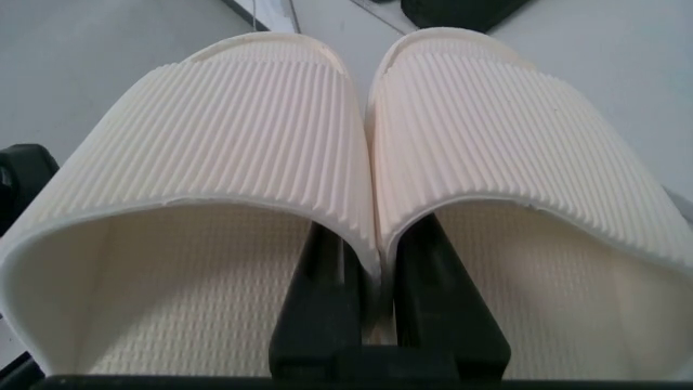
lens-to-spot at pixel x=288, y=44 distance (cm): 16.0
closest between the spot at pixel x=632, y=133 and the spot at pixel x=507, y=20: spot at pixel x=632, y=133
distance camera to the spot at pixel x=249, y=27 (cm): 145.1
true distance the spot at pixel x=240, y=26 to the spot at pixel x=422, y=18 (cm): 138.2
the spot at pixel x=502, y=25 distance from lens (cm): 30.6
